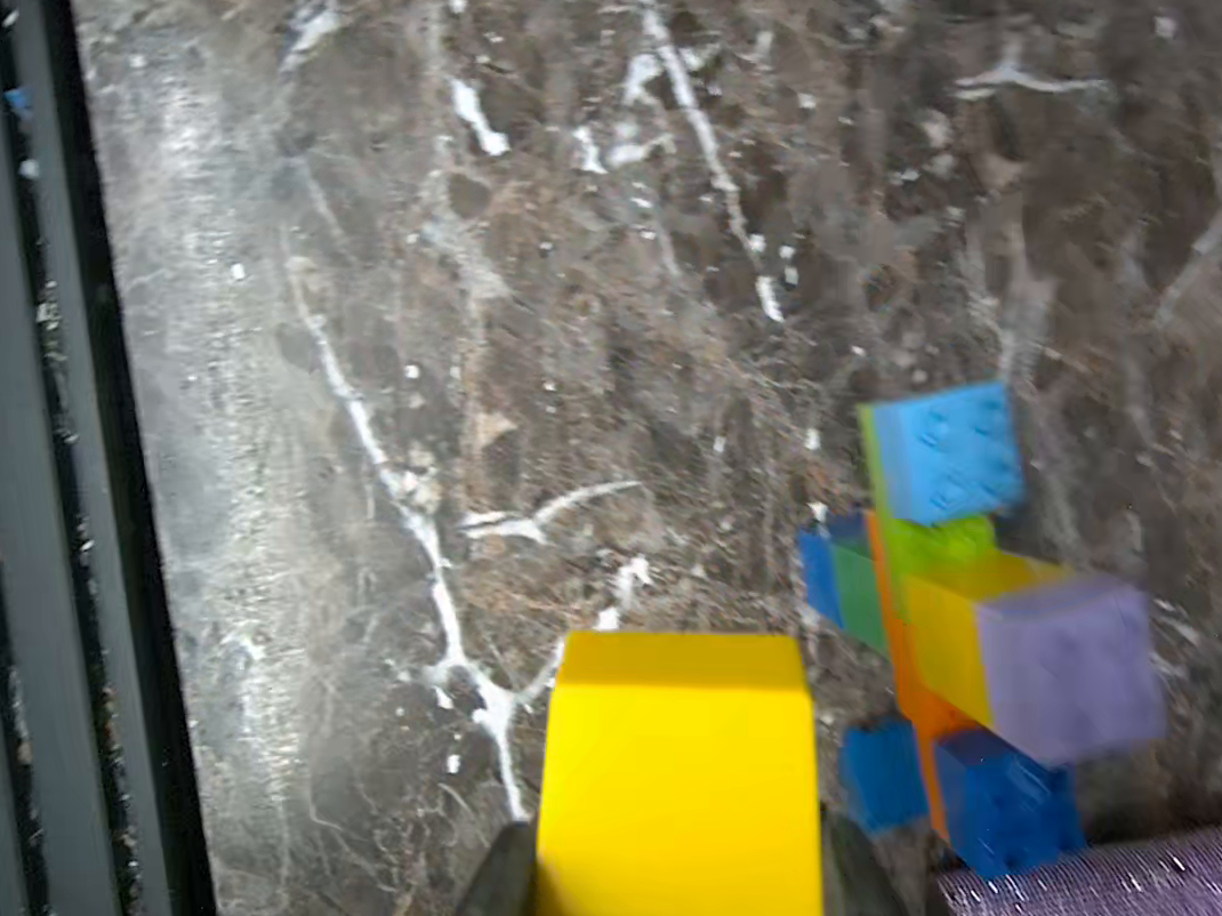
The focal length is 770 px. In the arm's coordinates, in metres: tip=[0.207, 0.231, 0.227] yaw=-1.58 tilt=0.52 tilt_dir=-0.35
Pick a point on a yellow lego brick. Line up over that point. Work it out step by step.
Yellow lego brick: at (681, 757)
Where the gripper would land: (668, 858)
Offset right in the picture ≈ 0.000 m
Offset up in the picture ≈ 0.014 m
Picture right, in the arm's axes = (cos(yaw), sin(yaw)) = (cos(-1.58), sin(-1.58)) = (-0.009, -1.000)
Picture up, in the arm's axes = (-sin(yaw), cos(yaw)) = (1.000, -0.009)
Move = offset right * picture right + offset up * picture up = 0.000 * (-0.009, -1.000) + 0.014 * (1.000, -0.009) = (0.014, 0.000) m
New position = tip + move = (0.207, 0.231) + (0.014, 0.000) = (0.221, 0.231) m
Length of the move = sqrt(0.014^2 + 0.000^2) = 0.014 m
Lined up to begin with (within 0.02 m)? 0.014 < 0.02, so yes
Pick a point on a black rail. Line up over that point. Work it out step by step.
Black rail: at (101, 426)
Where the gripper would land: (668, 858)
Offset right in the picture ≈ -0.169 m
Offset up in the picture ≈ 0.050 m
Picture right, in the arm's axes = (cos(yaw), sin(yaw)) = (cos(-1.58), sin(-1.58)) = (-0.009, -1.000)
Picture up, in the arm's axes = (-sin(yaw), cos(yaw)) = (1.000, -0.009)
Move = offset right * picture right + offset up * picture up = -0.169 * (-0.009, -1.000) + 0.050 * (1.000, -0.009) = (0.052, 0.169) m
New position = tip + move = (0.207, 0.231) + (0.052, 0.169) = (0.259, 0.400) m
Length of the move = sqrt(0.052^2 + 0.169^2) = 0.177 m
Lined up to begin with (within 0.02 m)? 0.177 >= 0.02, so no
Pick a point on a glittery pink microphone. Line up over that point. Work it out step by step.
Glittery pink microphone: at (1155, 894)
Where the gripper would land: (668, 858)
Offset right in the picture ≈ 0.241 m
Offset up in the picture ≈ -0.123 m
Picture right, in the arm's axes = (cos(yaw), sin(yaw)) = (cos(-1.58), sin(-1.58)) = (-0.009, -1.000)
Picture up, in the arm's axes = (-sin(yaw), cos(yaw)) = (1.000, -0.009)
Move = offset right * picture right + offset up * picture up = 0.241 * (-0.009, -1.000) + (-0.123) * (1.000, -0.009) = (-0.125, -0.240) m
New position = tip + move = (0.207, 0.231) + (-0.125, -0.240) = (0.082, -0.009) m
Length of the move = sqrt((-0.125)^2 + (-0.240)^2) = 0.271 m
Lined up to begin with (within 0.02 m)? 0.271 >= 0.02, so no
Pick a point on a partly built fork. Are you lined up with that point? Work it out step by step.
Partly built fork: at (978, 652)
Where the gripper would land: (668, 858)
Offset right in the picture ≈ 0.095 m
Offset up in the picture ≈ 0.000 m
Picture right, in the arm's axes = (cos(yaw), sin(yaw)) = (cos(-1.58), sin(-1.58)) = (-0.009, -1.000)
Picture up, in the arm's axes = (-sin(yaw), cos(yaw)) = (1.000, -0.009)
Move = offset right * picture right + offset up * picture up = 0.095 * (-0.009, -1.000) + 0.000 * (1.000, -0.009) = (-0.001, -0.095) m
New position = tip + move = (0.207, 0.231) + (-0.001, -0.095) = (0.206, 0.136) m
Length of the move = sqrt((-0.001)^2 + (-0.095)^2) = 0.095 m
Lined up (within 0.02 m)? 0.095 >= 0.02, so no
